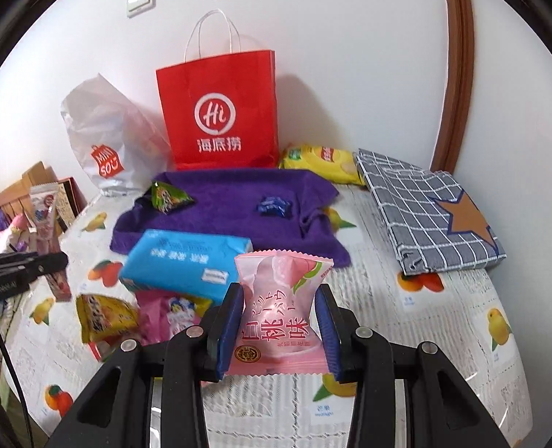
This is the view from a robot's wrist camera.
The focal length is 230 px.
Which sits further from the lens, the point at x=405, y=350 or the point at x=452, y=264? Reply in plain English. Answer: The point at x=452, y=264 is further.
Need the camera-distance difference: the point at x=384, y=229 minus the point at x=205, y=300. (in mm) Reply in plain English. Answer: 154 millimetres behind.
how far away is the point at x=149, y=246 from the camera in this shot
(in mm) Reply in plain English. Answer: About 247 millimetres.
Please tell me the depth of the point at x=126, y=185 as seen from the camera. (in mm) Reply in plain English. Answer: 452 millimetres.
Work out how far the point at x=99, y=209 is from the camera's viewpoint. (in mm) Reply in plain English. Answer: The depth is 431 millimetres.
